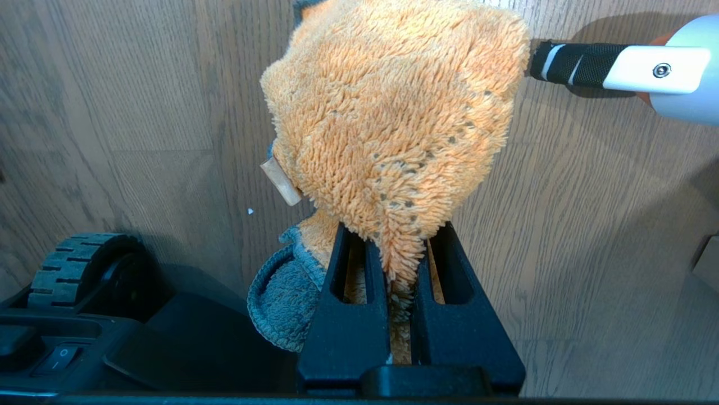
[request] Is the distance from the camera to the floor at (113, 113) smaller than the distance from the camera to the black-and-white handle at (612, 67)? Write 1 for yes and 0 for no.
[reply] 0
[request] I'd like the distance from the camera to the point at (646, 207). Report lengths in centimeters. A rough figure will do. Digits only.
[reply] 44
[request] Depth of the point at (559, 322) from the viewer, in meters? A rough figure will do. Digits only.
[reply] 0.52
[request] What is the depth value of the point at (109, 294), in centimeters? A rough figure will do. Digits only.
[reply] 41
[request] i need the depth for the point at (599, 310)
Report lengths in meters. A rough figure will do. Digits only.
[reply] 0.51
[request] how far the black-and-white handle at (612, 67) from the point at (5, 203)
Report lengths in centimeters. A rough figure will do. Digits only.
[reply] 69
